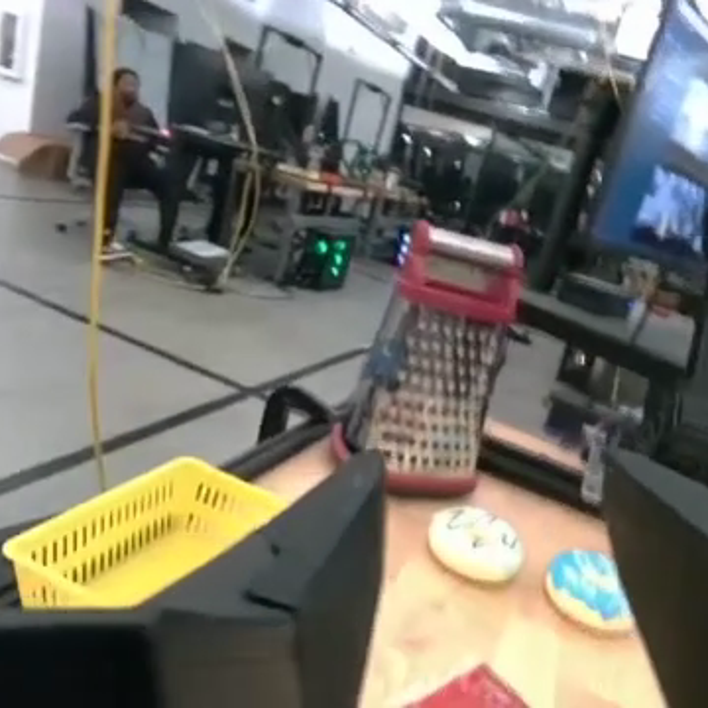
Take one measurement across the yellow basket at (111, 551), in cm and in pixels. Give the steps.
Actual size: about 15.2 cm
Opposite edges: (22, 597), (249, 484)
Size in the image = sqrt((249 - 22)^2 + (597 - 484)^2) = 254 px
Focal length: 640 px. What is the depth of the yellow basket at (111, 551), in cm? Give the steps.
Distance = focal length * actual size / size in the image = 640 * 15.2 / 254 = 38.3 cm
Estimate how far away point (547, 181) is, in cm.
515.4
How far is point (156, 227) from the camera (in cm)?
447.0
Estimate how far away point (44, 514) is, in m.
1.676
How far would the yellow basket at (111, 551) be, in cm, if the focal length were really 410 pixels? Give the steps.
Distance = focal length * actual size / size in the image = 410 * 15.2 / 254 = 24.5 cm
